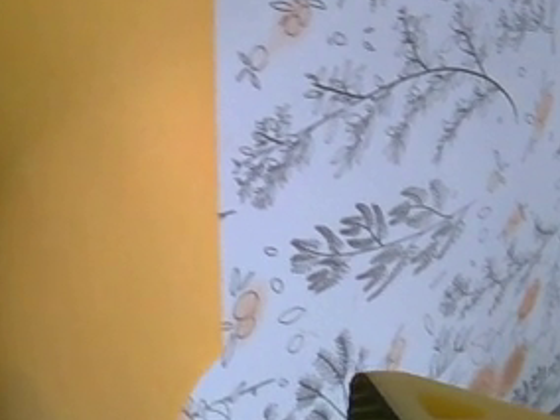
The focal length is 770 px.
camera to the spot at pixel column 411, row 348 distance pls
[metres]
About 0.29 metres.

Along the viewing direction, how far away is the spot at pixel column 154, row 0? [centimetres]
Somewhere near 14 centimetres.

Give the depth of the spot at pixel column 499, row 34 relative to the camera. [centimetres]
26 centimetres, roughly.

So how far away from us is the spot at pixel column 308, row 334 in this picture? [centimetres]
Close to 23 centimetres.

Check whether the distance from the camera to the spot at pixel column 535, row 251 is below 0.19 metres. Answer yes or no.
No.

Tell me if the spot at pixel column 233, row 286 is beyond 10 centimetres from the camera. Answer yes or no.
Yes.

